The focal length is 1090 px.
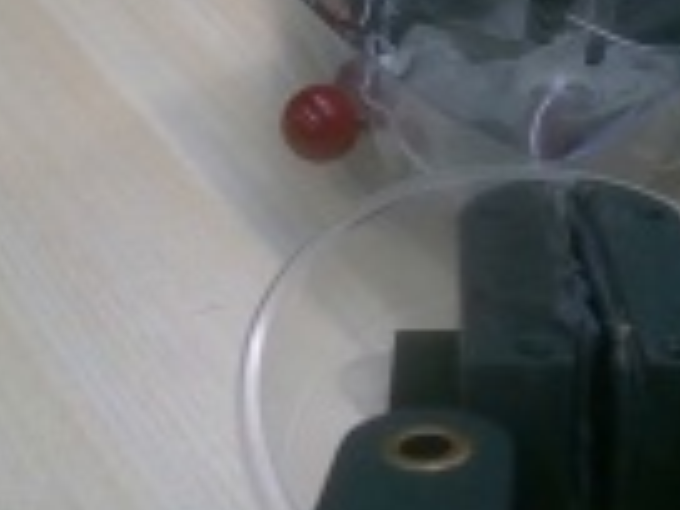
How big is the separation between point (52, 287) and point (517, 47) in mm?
116

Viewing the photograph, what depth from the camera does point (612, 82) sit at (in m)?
0.21

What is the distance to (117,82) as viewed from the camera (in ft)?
0.97

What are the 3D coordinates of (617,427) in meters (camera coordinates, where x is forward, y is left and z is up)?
(0.079, -0.020, -0.013)

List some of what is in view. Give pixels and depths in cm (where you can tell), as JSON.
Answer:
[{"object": "small red knob", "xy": [317, 117], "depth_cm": 23.6}, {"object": "cup", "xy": [327, 322]}]

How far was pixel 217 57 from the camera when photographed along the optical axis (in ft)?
1.00

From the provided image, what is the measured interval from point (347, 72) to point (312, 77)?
0.088ft

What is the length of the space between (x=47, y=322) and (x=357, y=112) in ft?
0.27

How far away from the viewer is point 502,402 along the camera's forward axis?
80mm

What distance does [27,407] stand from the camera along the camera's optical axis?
0.23 meters

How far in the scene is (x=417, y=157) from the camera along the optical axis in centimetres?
22.7

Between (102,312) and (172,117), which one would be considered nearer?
(102,312)

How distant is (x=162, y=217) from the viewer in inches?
10.44

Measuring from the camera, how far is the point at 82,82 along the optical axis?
297 mm

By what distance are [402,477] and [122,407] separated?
0.17m

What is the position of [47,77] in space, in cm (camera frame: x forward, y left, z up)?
(29.8, 7.7, 4.8)
